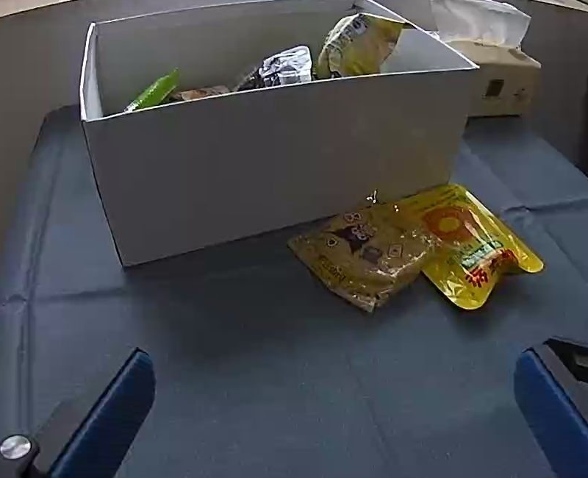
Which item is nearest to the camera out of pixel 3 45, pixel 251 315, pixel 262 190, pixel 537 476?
pixel 537 476

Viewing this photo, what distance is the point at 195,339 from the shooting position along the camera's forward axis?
0.276 meters

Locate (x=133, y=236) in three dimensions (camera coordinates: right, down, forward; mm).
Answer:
(-111, -1, 298)

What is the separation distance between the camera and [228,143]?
0.277m

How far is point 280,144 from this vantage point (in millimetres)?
292

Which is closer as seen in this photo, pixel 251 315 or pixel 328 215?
pixel 251 315

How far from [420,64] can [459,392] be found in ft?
0.933

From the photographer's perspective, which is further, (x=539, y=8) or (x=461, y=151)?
(x=539, y=8)

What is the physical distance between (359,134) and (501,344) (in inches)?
6.94

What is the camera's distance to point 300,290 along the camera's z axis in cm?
30.6

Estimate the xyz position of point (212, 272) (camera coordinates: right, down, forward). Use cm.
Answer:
(-5.8, 2.4, 31.5)

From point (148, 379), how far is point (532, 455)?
8.91 inches

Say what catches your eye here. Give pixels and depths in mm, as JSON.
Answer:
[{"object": "blue cloth-covered table", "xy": [331, 418], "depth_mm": 241}, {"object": "crisps", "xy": [368, 253], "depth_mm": 309}, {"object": "white box", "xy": [273, 146], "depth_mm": 291}, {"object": "pouch", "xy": [475, 253], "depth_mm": 309}]

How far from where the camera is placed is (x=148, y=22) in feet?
1.256

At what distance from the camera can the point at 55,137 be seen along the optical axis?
0.440 m

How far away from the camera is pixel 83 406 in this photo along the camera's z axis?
84 mm

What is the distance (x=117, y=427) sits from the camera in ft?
0.295

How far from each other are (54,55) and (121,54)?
0.413 feet
